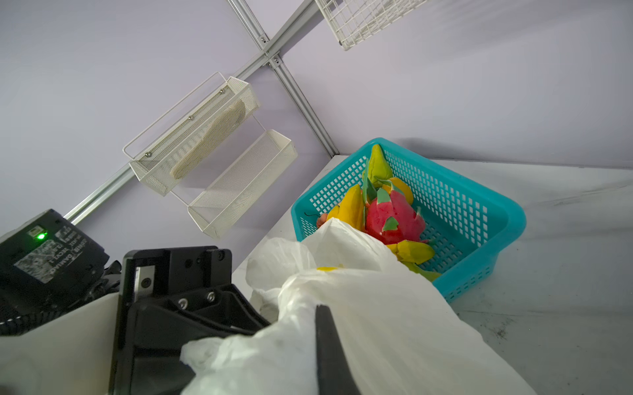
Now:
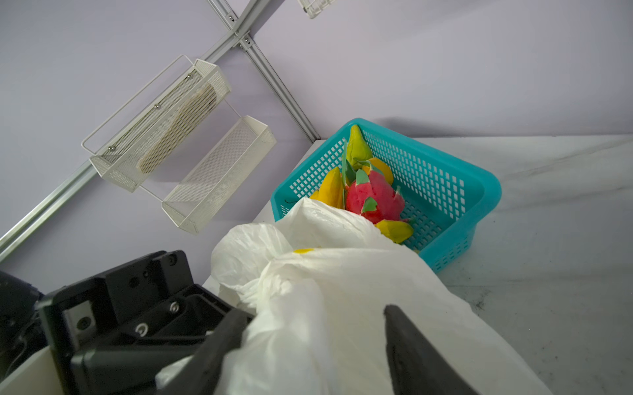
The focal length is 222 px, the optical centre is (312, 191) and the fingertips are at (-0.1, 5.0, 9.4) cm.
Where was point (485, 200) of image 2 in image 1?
[509, 229]
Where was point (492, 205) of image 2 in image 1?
[516, 234]
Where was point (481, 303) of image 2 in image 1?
[502, 332]
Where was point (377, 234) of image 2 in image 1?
[394, 260]
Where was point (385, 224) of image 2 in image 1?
[406, 245]
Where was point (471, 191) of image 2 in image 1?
[495, 218]
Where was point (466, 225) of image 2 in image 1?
[489, 252]
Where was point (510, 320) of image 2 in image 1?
[533, 352]
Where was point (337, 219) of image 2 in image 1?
[359, 241]
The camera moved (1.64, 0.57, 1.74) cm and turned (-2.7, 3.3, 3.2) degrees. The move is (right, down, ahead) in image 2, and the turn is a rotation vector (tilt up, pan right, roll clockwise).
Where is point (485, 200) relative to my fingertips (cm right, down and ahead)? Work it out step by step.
In image 1: (509, 229)
Lens distortion: small
With the camera's turn undone = (509, 229) rotated by (2.7, -3.3, -3.2) degrees = (488, 207)
Parallax in y = 207 - 200 = 7 px, too small to triangulate
Depth ≈ 21.8 cm
Right of the camera = (x - centre x) · depth / focal length = (485 - 312) · 21.8 / 222 = 17.0 cm
Down from the camera = (y - centre y) · depth / focal length = (200 - 191) · 21.8 / 222 = 0.9 cm
Offset = (right, down, depth) - fingertips = (17.0, 0.9, 21.8) - (-0.1, 5.0, 9.4) = (17.1, -4.1, 12.4) cm
Between the fingers? no
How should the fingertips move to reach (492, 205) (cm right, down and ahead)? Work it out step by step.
In image 1: (516, 234)
Lens distortion: small
With the camera's turn undone = (516, 234) rotated by (2.7, -3.3, -3.2) degrees = (494, 211)
Parallax in y = 211 - 205 = 6 px, too small to triangulate
Depth ≈ 21.3 cm
Right of the camera = (x - centre x) · depth / focal length = (492 - 312) · 21.3 / 222 = 17.3 cm
Down from the camera = (y - centre y) · depth / focal length = (205 - 191) · 21.3 / 222 = 1.3 cm
Offset = (right, down, depth) - fingertips = (17.3, 1.3, 21.3) - (-0.1, 5.0, 9.4) = (17.4, -3.7, 11.9) cm
Between the fingers? no
